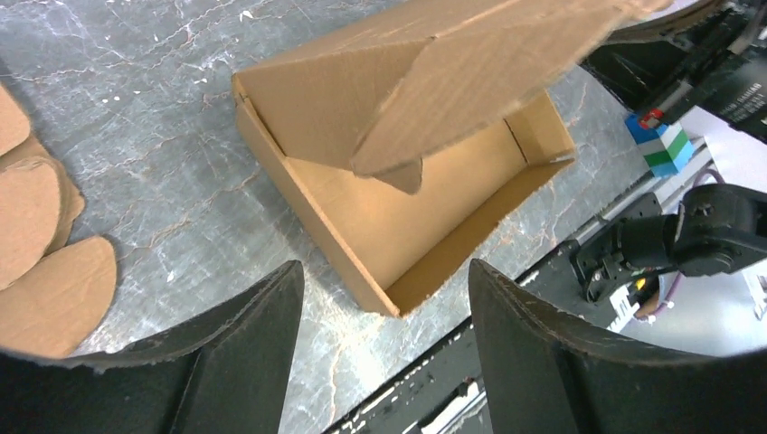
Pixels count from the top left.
- the cardboard at (57, 300) side relative to gripper (left/right): left
- the box at (403, 130) distance (gripper tips): 6.6 cm
- the cardboard at (57, 300) depth along approach from the jaw tips: 3.2 cm
